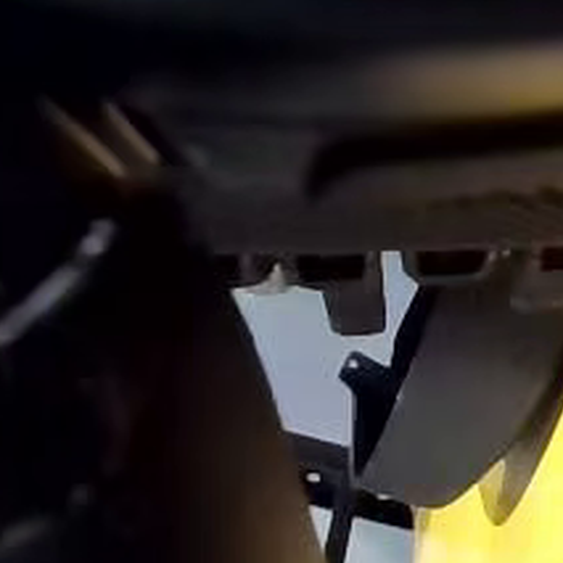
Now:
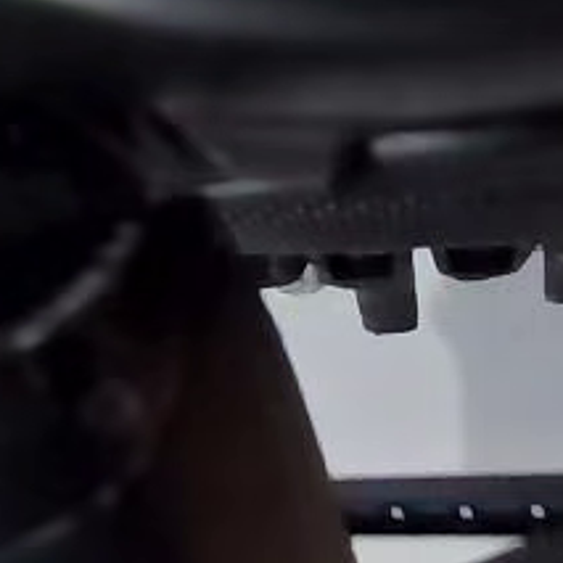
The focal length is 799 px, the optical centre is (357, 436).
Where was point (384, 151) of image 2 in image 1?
on the gripper
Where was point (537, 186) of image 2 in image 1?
on the gripper
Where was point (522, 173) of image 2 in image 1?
on the gripper
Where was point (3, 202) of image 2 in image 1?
on the gripper
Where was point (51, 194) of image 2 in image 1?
on the gripper
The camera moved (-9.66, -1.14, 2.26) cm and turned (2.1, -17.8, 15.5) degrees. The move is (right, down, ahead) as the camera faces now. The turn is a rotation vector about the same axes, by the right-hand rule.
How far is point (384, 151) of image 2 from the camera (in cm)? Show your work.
In image 1: it moves with the camera, so can't triangulate
Estimated depth ≈ 6.2 cm
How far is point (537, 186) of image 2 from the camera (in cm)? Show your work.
In image 1: it moves with the camera, so can't triangulate
Estimated depth ≈ 6.8 cm
